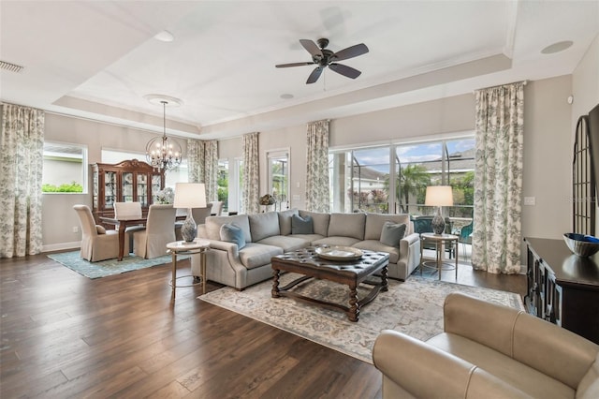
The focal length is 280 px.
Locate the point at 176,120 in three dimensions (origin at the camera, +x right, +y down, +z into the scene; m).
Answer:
(-3.18, -2.04, 7.24)

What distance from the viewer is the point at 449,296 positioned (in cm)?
163

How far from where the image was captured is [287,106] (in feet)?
19.7

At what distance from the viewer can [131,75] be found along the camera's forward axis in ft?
14.7

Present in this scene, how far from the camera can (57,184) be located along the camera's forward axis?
6066 millimetres

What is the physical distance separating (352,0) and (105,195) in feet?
20.9

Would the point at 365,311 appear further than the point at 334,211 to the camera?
No

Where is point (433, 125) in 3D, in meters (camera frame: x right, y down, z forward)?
(2.38, -1.30, 4.96)

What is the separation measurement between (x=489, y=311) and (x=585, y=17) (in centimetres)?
295

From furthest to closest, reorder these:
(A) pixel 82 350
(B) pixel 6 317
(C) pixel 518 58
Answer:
(C) pixel 518 58 > (B) pixel 6 317 > (A) pixel 82 350

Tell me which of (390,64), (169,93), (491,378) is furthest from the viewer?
(169,93)

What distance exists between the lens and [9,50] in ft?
10.5

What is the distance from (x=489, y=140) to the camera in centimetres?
435

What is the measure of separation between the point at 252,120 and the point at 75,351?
5.51 meters

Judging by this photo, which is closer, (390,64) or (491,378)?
(491,378)

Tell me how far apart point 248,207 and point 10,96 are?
16.2 feet

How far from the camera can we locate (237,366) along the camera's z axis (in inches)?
79.0

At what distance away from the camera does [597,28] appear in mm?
2736

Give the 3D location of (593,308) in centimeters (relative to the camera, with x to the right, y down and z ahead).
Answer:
(150, 55, 143)

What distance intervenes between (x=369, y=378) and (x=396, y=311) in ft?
3.72

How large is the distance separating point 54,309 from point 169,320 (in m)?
1.32

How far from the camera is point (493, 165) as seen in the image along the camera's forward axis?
171 inches

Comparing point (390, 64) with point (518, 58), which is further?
point (390, 64)
